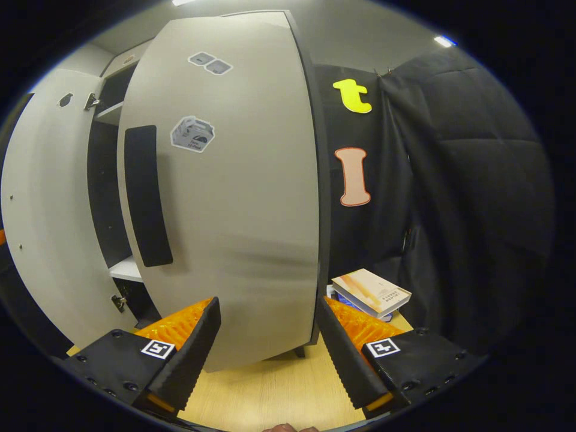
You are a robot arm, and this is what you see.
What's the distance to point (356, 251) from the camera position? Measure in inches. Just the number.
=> 34.8
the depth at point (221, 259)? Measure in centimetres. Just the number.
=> 21.7
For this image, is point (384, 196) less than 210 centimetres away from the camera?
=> yes
